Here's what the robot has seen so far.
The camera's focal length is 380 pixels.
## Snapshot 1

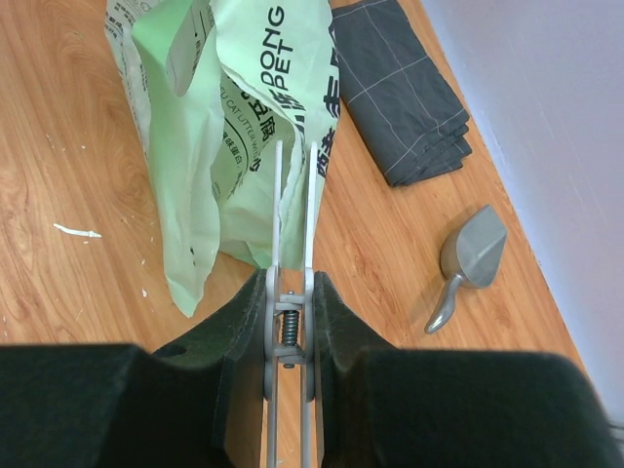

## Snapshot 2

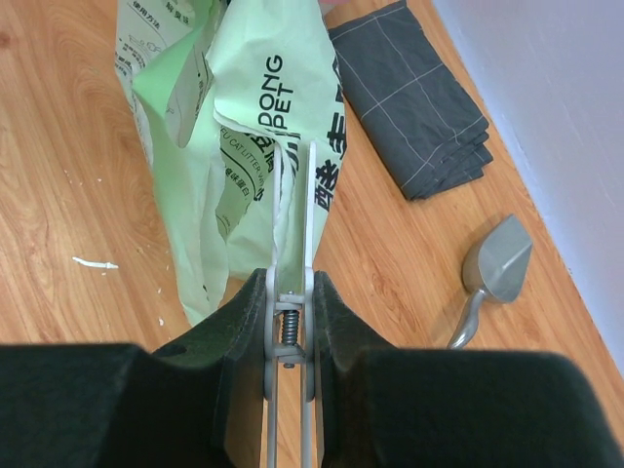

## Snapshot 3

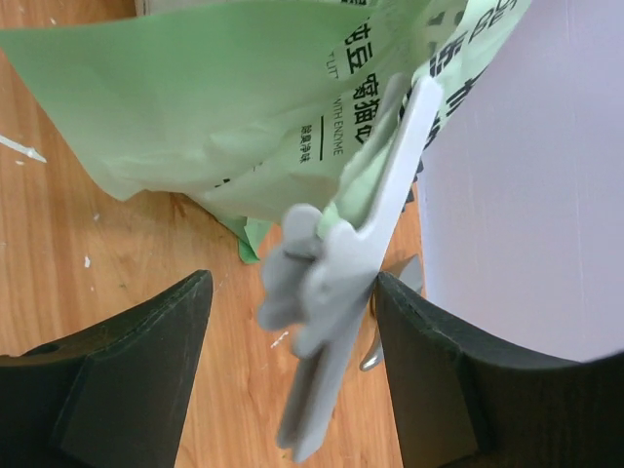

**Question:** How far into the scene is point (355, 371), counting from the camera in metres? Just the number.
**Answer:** 0.461

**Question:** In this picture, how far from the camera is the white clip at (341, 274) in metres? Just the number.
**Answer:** 0.123

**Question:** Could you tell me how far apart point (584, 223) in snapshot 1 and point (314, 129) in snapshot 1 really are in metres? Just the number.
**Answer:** 0.581

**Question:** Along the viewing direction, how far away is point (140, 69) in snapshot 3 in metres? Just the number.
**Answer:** 0.121

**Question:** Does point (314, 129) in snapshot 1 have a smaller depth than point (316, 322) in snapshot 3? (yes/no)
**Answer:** No

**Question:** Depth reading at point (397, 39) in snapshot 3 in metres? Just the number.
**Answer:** 0.131

